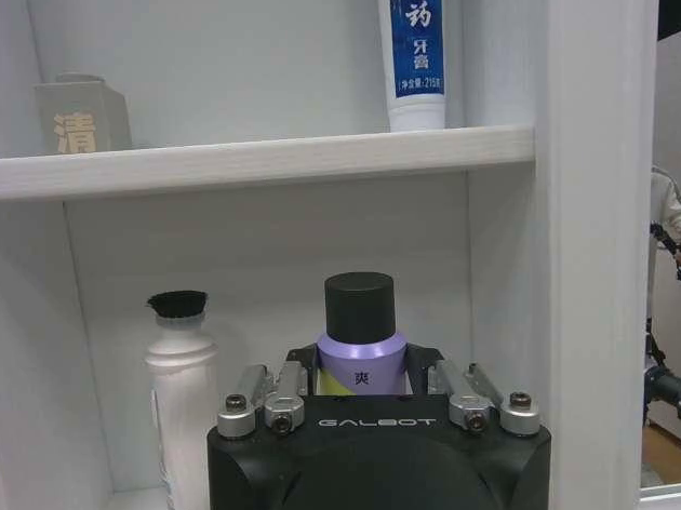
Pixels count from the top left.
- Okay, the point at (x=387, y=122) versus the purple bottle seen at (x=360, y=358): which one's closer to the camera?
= purple bottle seen at (x=360, y=358)
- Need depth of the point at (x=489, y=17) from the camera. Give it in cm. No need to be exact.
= 23
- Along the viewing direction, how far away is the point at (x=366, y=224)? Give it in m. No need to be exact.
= 0.29
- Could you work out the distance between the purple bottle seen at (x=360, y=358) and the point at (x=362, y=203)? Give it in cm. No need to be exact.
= 12
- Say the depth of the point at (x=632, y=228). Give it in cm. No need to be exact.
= 19
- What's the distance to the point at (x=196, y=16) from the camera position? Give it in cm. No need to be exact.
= 27
